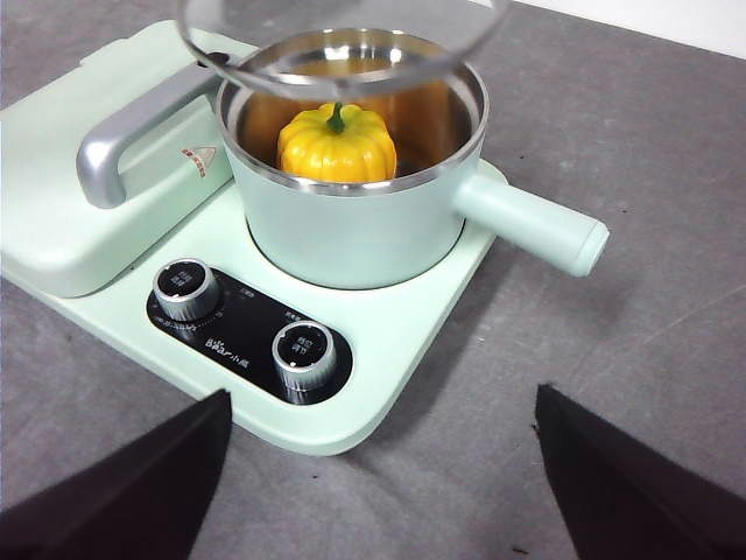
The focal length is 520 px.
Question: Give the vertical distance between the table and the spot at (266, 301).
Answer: Its height is 0.057 metres.

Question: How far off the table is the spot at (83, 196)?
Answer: It's 0.090 metres up.

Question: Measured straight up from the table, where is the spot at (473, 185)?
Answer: It's 0.119 metres up.

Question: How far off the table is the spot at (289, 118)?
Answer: It's 0.100 metres up.

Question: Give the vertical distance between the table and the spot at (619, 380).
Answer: Its height is 0.000 metres.

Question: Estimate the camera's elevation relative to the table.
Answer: It's 0.318 metres up.

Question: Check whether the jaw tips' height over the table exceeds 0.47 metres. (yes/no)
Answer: No.

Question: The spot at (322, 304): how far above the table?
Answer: Its height is 0.055 metres.

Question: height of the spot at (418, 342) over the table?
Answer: Its height is 0.055 metres.

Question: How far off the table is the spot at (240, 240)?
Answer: Its height is 0.055 metres.

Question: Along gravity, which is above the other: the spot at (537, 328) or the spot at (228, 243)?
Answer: The spot at (228, 243) is higher.

